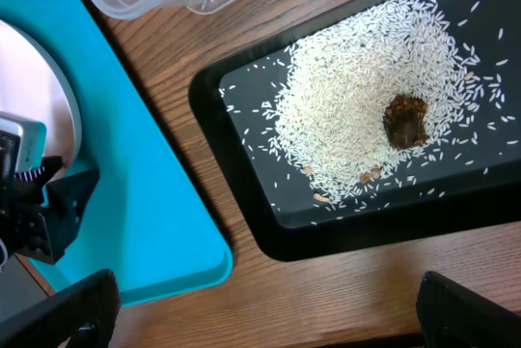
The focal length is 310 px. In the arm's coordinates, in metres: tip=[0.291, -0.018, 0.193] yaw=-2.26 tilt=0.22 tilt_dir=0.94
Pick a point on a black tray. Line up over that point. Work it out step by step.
Black tray: pixel (512, 194)
Spot straight below the gripper: (317, 118)
Offset right in the image ≈ 0.163 m
Offset up in the image ≈ -0.051 m
Image right, in the arm's axes = (cos(yaw), sin(yaw)) = (cos(-2.26), sin(-2.26)) = (-0.636, -0.772)
Image up, in the arm's axes = (-sin(yaw), cos(yaw)) = (0.772, -0.636)
Move = offset right * image right + offset up * image up = 0.163 * (-0.636, -0.772) + (-0.051) * (0.772, -0.636) = (-0.143, -0.093) m
New position = tip + move = (0.291, -0.018) + (-0.143, -0.093) = (0.148, -0.111) m
Distance to move = sqrt((-0.143)^2 + (-0.093)^2) = 0.171 m
Already lined up (within 0.02 m)? 0.171 >= 0.02, so no
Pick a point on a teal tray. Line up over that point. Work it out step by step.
Teal tray: pixel (150, 237)
Spot straight below the gripper: (317, 118)
Offset right in the image ≈ -0.191 m
Offset up in the image ≈ -0.163 m
Image right, in the arm's axes = (cos(yaw), sin(yaw)) = (cos(-2.26), sin(-2.26)) = (-0.636, -0.772)
Image up, in the arm's axes = (-sin(yaw), cos(yaw)) = (0.772, -0.636)
Move = offset right * image right + offset up * image up = -0.191 * (-0.636, -0.772) + (-0.163) * (0.772, -0.636) = (-0.004, 0.251) m
New position = tip + move = (0.291, -0.018) + (-0.004, 0.251) = (0.287, 0.233) m
Distance to move = sqrt((-0.004)^2 + 0.251^2) = 0.251 m
Already lined up (within 0.02 m)? 0.251 >= 0.02, so no
